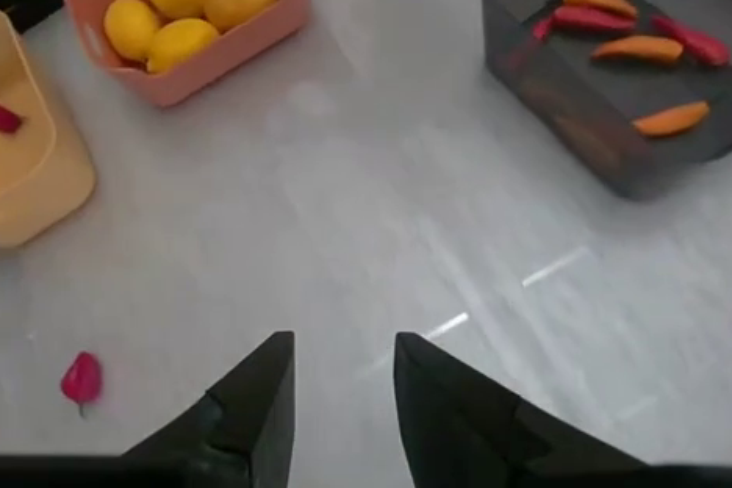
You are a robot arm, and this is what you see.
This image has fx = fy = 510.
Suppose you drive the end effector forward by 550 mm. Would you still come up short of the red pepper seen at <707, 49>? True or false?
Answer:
False
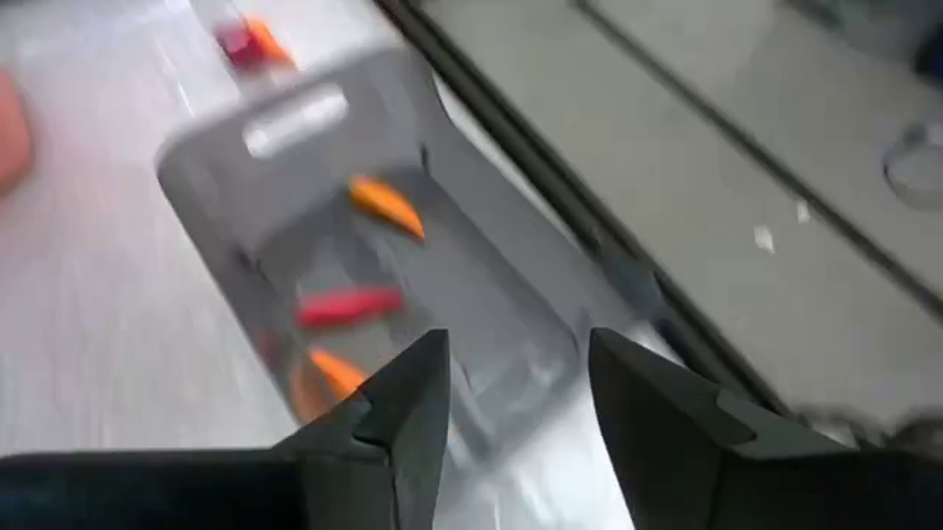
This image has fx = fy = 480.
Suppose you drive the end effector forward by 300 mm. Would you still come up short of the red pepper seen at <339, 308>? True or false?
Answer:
False
